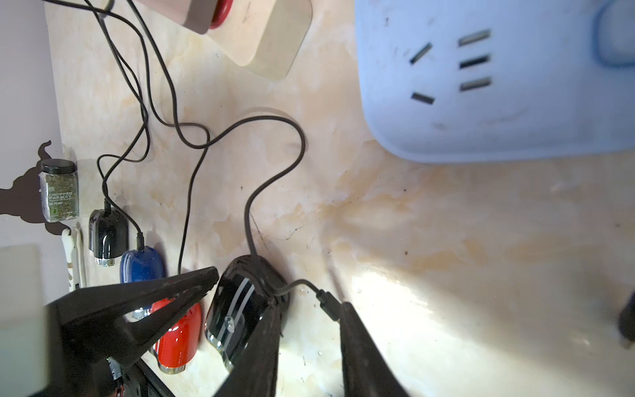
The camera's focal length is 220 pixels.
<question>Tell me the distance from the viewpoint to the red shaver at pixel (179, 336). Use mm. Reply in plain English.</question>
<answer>The camera is 208 mm from the red shaver at pixel (179, 336).</answer>
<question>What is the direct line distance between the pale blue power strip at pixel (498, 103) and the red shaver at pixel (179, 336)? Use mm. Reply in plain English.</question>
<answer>Estimated: 273 mm.</answer>
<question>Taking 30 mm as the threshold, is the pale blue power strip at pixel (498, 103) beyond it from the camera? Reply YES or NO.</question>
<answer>YES.</answer>
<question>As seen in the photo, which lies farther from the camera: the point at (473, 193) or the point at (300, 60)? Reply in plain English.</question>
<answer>The point at (300, 60) lies farther out.</answer>
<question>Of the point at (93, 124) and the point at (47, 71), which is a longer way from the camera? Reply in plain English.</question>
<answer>The more distant is the point at (47, 71).</answer>
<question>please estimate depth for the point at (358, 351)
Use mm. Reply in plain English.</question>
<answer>Close to 67 mm.</answer>
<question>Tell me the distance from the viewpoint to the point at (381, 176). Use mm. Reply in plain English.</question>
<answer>The depth is 116 mm.</answer>
